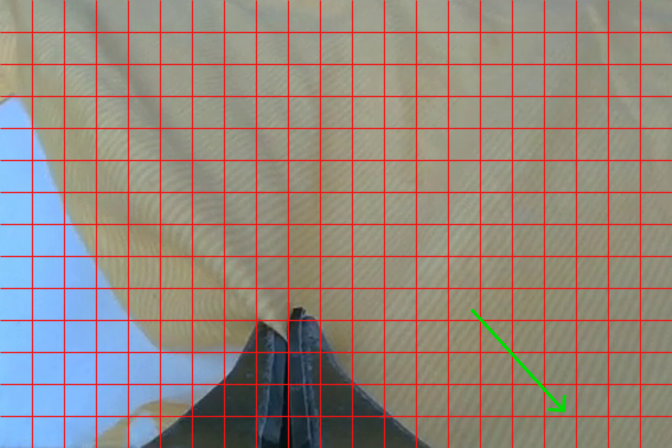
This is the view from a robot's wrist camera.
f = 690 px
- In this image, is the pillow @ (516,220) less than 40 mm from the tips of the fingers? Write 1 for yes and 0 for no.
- 0
